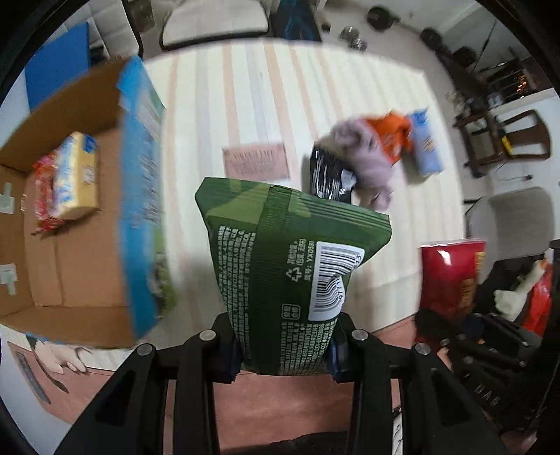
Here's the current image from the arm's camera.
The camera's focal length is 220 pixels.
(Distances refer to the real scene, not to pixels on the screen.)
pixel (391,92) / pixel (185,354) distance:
41.8 cm
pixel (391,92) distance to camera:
26.8 cm
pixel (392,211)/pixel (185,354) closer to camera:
pixel (185,354)
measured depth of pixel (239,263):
6.6 cm
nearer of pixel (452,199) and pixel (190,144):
pixel (190,144)
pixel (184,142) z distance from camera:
21.8 cm
